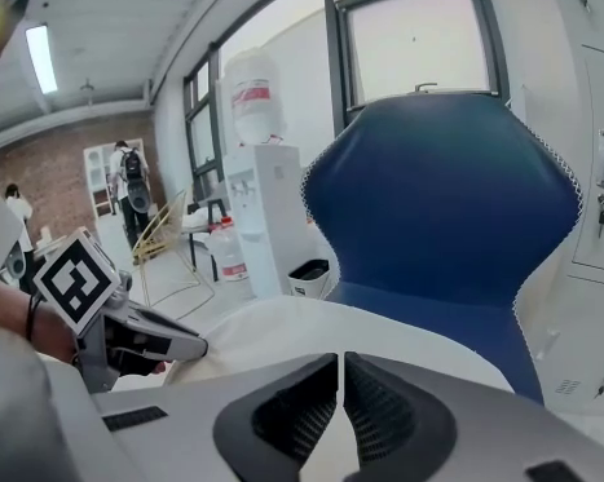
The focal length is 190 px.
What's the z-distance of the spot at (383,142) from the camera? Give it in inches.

The spot at (383,142) sits about 12.5in away.

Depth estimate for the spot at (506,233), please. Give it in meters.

It's roughly 0.201m from the lens.

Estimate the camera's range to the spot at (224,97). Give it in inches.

81.9in from the camera.

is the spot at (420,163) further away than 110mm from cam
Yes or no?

Yes.

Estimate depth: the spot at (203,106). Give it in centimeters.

That's 238.4cm.

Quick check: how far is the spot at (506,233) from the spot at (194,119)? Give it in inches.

Estimated: 142.8in.

